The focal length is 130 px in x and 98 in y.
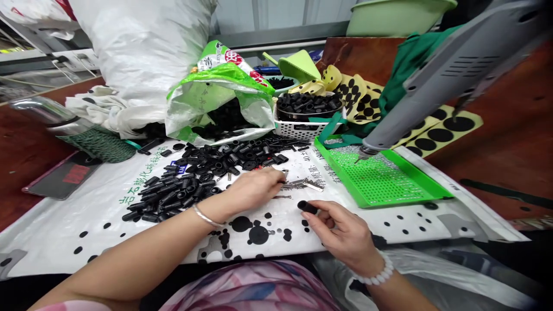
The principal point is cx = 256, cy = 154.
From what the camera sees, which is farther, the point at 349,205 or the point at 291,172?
the point at 291,172

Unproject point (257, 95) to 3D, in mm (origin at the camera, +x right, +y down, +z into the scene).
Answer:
(2, -183, 314)

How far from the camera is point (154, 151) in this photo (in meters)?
0.455

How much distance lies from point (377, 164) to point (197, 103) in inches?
18.31

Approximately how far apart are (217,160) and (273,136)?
0.184 meters

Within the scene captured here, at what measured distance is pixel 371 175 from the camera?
301 millimetres

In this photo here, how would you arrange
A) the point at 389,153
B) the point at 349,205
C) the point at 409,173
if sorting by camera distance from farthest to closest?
the point at 389,153 > the point at 409,173 > the point at 349,205

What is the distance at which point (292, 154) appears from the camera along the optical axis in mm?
387

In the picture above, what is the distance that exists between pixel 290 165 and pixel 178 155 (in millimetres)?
351

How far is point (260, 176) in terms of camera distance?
214 mm

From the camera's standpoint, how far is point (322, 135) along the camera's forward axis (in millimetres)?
331

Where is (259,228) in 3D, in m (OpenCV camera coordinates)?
(0.004, 0.176, 0.241)

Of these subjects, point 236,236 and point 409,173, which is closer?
point 236,236

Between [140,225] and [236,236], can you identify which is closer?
[236,236]

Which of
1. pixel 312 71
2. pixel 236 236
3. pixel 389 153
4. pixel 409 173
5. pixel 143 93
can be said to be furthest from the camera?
pixel 312 71

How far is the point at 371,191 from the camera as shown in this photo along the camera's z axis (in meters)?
0.273

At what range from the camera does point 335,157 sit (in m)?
0.352

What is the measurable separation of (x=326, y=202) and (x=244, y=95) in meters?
0.322

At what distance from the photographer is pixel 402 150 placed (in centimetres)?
31.7

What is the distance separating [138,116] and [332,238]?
0.549 meters

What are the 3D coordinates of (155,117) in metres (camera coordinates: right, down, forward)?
(-0.293, -0.142, 0.389)

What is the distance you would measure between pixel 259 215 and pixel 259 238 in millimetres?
44

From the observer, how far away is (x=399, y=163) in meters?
0.307
